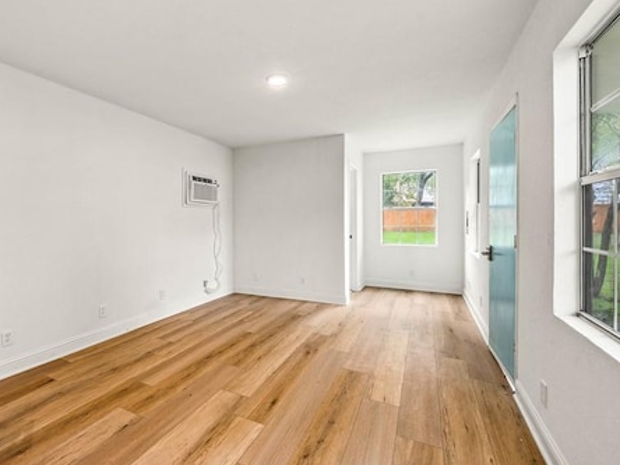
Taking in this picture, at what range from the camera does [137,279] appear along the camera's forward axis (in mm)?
3312

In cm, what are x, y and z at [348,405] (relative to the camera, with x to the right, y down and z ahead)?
(22, 112, 218)

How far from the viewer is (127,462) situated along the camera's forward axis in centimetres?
152

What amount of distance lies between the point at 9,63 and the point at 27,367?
2423mm

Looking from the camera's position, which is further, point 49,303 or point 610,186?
point 49,303

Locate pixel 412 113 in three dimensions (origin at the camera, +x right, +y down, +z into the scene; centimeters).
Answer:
(115, -140, 383)

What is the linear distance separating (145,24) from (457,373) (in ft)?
11.0

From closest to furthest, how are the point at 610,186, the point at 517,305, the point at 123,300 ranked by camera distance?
the point at 610,186
the point at 517,305
the point at 123,300

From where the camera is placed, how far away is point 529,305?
2133 mm

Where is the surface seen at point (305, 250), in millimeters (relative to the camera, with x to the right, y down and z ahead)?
(-124, 258, 4830)

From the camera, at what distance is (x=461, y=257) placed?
5.57 metres

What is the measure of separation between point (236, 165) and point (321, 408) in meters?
3.94

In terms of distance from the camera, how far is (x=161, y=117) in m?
3.46

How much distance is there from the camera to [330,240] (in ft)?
15.4

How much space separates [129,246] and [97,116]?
4.51 feet

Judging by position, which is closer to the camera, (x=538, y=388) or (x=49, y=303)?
(x=538, y=388)

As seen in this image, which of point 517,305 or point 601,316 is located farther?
point 517,305

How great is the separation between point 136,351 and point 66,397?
766 millimetres

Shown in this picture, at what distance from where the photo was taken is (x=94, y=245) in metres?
2.80

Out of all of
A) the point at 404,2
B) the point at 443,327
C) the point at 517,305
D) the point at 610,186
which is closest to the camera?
the point at 610,186

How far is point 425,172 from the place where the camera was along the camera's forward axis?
18.7 feet

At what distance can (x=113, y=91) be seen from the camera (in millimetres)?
2672

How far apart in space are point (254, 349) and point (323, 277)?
1976 mm
